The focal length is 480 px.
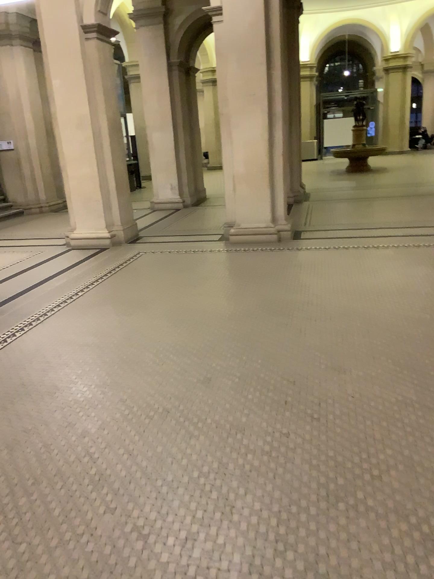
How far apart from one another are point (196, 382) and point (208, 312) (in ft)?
4.22

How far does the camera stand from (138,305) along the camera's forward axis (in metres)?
4.66

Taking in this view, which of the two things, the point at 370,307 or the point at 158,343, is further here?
the point at 370,307

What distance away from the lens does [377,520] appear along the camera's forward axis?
1.93 meters

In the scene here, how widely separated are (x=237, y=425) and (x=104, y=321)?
208 centimetres

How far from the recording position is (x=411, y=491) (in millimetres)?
2068

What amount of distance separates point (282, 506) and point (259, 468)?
264 mm

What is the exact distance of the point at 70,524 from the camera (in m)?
2.02

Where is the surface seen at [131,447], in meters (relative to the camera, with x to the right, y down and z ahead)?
(-0.44, 0.86, 2.49)

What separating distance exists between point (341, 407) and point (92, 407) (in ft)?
4.84

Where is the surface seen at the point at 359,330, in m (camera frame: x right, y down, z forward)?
(1.12, 0.37, 3.73)

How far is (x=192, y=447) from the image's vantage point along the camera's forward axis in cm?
246

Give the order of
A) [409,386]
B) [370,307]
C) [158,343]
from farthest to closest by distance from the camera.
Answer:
[370,307] > [158,343] > [409,386]

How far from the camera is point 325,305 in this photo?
4.31 m

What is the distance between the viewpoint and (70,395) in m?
3.07

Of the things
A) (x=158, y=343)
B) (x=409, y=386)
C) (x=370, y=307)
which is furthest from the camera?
(x=370, y=307)

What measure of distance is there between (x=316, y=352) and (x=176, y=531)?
1.79m

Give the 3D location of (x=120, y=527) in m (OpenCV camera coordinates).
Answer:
(-0.40, 1.01, 1.98)

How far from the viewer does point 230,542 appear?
1.87 metres

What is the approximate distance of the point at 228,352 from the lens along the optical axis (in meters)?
3.53

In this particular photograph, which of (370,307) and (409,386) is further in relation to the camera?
(370,307)

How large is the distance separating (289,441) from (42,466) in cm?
125
